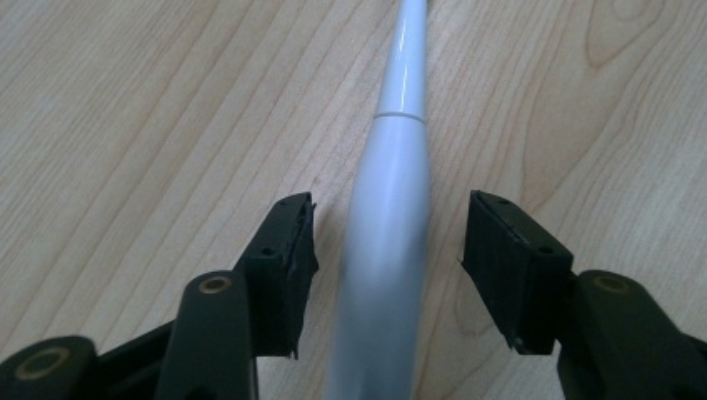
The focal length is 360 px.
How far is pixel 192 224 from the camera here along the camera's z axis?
0.411 feet

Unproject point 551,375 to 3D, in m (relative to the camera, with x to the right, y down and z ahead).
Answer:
(0.060, 0.054, 0.110)

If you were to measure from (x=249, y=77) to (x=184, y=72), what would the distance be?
0.082 ft

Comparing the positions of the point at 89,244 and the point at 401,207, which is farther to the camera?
the point at 89,244

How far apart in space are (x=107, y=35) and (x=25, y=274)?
93 mm

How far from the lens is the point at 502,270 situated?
0.078m

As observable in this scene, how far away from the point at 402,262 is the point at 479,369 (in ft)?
0.144

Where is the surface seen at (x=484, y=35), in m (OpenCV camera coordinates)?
(0.046, -0.058, 0.126)

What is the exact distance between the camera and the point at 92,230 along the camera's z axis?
0.128 m

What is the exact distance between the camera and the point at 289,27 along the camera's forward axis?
13.2cm

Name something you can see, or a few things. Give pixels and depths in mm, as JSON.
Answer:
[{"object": "handle", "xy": [384, 242], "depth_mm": 103}]

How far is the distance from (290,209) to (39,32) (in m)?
0.136

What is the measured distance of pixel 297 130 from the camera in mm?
127

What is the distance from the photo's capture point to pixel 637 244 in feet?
0.371

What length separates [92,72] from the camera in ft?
0.445

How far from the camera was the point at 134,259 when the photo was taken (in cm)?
12.5
